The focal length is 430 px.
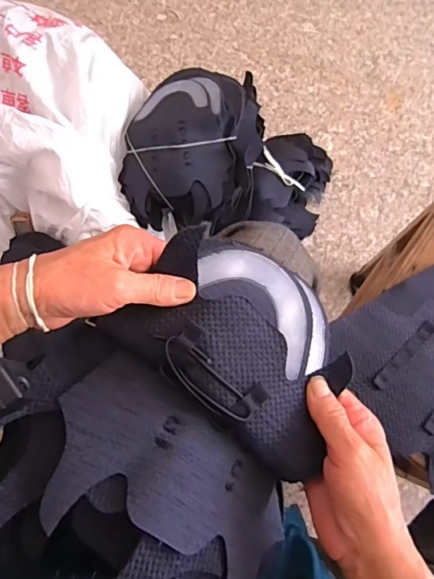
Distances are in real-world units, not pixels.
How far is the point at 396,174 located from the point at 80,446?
90.1 centimetres

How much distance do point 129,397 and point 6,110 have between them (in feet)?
1.881

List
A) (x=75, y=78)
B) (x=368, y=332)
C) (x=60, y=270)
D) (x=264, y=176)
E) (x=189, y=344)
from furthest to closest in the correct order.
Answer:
(x=264, y=176)
(x=75, y=78)
(x=368, y=332)
(x=189, y=344)
(x=60, y=270)

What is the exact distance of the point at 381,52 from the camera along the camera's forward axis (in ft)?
3.410

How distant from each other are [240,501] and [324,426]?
0.083m

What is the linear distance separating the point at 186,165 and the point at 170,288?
0.478m

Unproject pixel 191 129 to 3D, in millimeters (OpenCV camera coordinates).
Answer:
(-42, -266, 722)

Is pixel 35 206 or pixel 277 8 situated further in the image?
pixel 277 8

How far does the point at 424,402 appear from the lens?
0.433 metres

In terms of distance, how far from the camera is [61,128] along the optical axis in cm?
70.2

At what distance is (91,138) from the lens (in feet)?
2.424

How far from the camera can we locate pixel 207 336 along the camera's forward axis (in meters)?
0.304

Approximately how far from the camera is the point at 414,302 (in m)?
0.459

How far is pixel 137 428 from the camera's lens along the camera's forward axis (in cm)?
31.0

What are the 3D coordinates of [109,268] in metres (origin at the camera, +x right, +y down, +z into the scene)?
(-0.070, -0.014, 0.285)

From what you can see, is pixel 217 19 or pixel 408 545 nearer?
pixel 408 545

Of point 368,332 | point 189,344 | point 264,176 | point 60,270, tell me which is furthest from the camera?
point 264,176

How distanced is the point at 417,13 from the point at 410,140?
1.183 ft

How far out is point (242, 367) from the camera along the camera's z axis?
306 mm

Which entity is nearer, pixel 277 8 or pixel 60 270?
pixel 60 270

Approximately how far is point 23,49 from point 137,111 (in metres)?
0.206

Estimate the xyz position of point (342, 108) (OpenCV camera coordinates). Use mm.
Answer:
(288, -417, 1000)

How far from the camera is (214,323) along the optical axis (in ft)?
1.008
